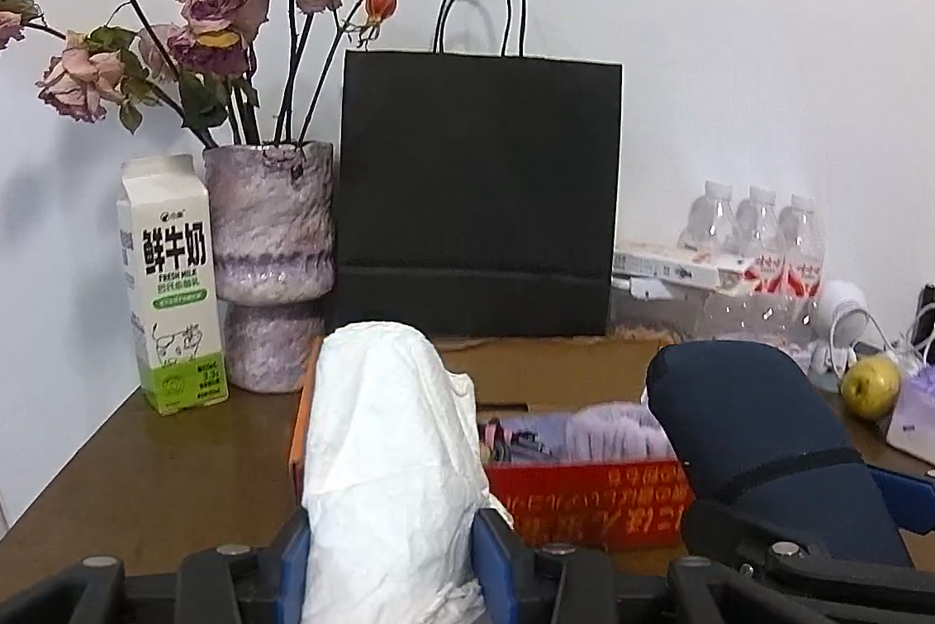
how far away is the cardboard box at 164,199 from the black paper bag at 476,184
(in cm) ~27.7 centimeters
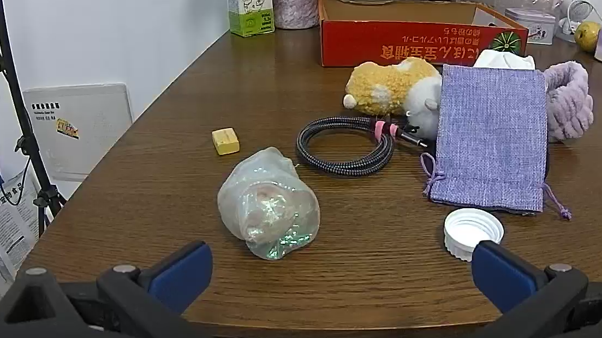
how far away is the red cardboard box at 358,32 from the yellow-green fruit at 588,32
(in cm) ~54.7 centimeters
